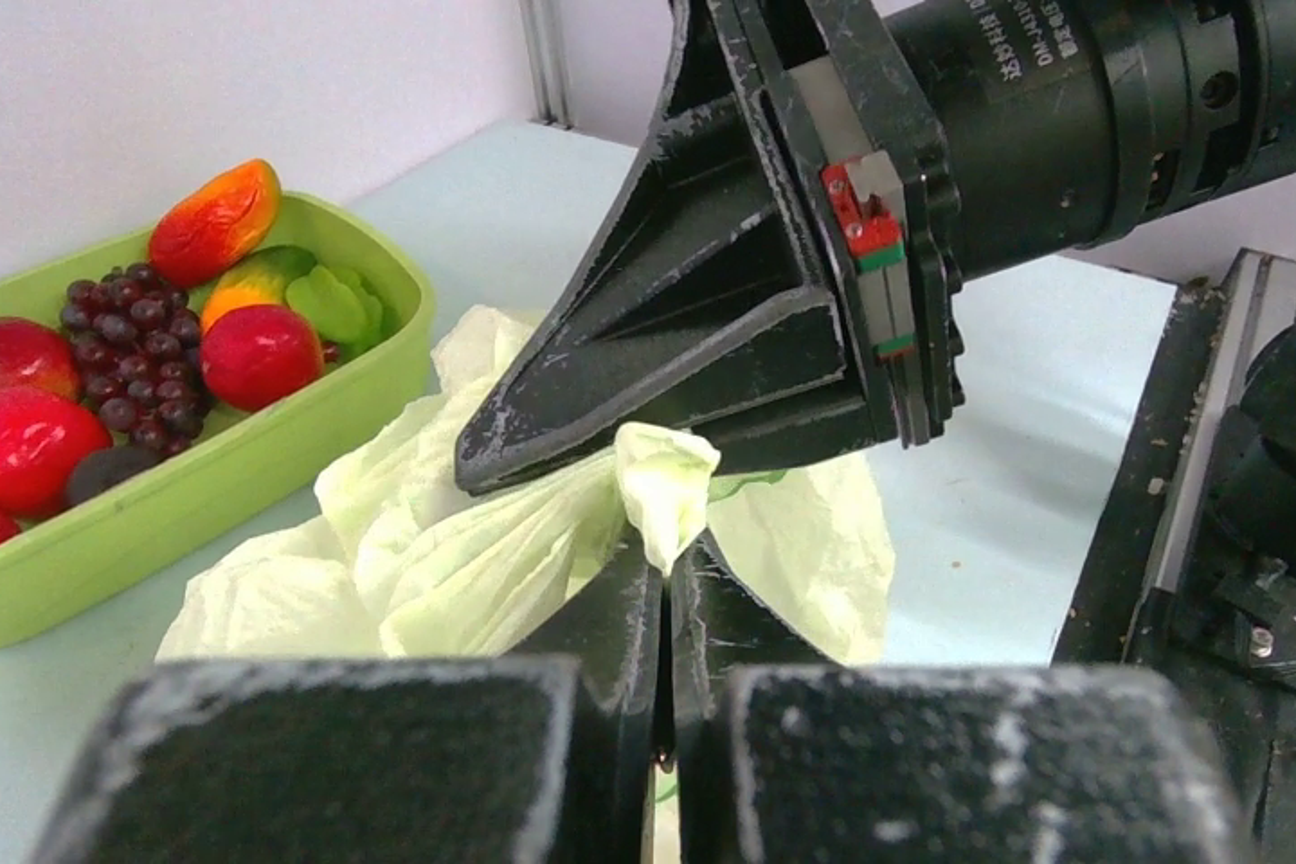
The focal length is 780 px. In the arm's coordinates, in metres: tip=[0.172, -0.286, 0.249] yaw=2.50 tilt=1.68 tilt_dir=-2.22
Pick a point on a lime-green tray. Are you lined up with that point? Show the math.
Lime-green tray: at (26, 585)
Going straight down, the gripper lands at: (672, 532)
Offset right in the picture ≈ -0.339 m
Offset up in the picture ≈ 0.134 m, ignoring height (the point only appears below the landing spot because of the viewpoint)
Picture right, in the arm's axes = (cos(yaw), sin(yaw)) = (cos(2.50), sin(2.50)) = (-0.801, 0.598)
Picture up, in the arm's axes = (-sin(yaw), cos(yaw)) = (-0.598, -0.801)
Move = offset right × picture right + offset up × picture up = -0.339 × (-0.801, 0.598) + 0.134 × (-0.598, -0.801) = (0.191, -0.310) m
New position = tip + move = (0.172, -0.286) + (0.191, -0.310) = (0.363, -0.596) m
Length of the move = √(0.191² + (-0.310)²) = 0.364 m
Lined up (within 0.02 m)? 0.364 ≥ 0.02, so no
